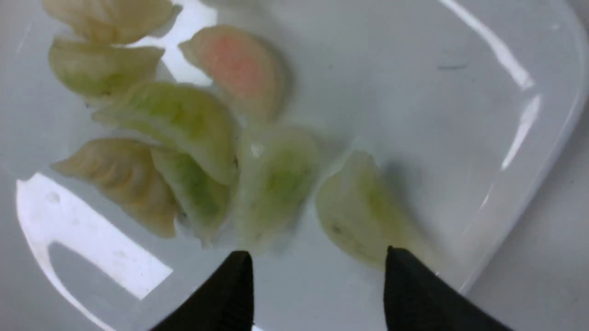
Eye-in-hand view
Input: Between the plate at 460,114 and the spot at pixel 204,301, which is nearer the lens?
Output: I'd say the spot at pixel 204,301.
